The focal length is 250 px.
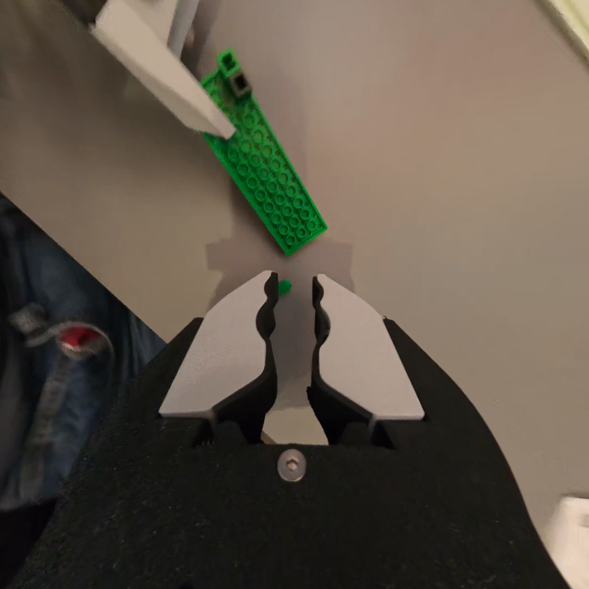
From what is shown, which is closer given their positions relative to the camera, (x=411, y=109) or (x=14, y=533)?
(x=411, y=109)

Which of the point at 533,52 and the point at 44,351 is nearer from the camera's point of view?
the point at 533,52

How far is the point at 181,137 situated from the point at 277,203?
7.7 cm

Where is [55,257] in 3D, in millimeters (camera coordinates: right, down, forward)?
(-196, -31, 203)

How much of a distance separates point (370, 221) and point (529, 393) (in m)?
0.18

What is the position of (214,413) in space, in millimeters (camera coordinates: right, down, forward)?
(-20, 30, 62)

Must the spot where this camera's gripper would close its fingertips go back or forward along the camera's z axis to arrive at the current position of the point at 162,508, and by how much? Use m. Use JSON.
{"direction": "back", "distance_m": 0.100}

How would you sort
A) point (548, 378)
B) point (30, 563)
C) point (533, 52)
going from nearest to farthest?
point (30, 563)
point (533, 52)
point (548, 378)

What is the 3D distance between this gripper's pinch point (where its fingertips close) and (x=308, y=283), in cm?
3.3

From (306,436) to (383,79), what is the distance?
25.3 cm

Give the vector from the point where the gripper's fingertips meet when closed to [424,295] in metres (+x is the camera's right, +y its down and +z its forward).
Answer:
(0.092, 0.010, 0.032)

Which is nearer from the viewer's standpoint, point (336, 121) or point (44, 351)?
point (336, 121)

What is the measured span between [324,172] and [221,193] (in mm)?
69

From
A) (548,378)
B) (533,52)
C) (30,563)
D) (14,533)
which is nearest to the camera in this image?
(30,563)

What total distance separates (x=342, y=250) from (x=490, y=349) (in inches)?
5.26

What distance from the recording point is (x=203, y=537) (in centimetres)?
4.1

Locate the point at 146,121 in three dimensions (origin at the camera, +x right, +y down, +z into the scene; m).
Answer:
(-0.093, -0.108, 0.154)

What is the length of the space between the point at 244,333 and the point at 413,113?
16.8 cm

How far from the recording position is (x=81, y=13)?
0.08 m

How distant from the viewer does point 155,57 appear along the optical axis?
0.10m

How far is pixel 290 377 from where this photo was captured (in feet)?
0.62

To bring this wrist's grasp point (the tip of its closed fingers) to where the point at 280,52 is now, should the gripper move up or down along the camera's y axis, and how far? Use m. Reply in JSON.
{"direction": "up", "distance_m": 0.133}

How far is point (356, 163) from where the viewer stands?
15.9cm

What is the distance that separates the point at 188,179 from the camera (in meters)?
0.16

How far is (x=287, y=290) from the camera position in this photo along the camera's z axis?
0.556ft

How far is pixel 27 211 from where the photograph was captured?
16.6 centimetres

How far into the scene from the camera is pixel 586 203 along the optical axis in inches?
6.37
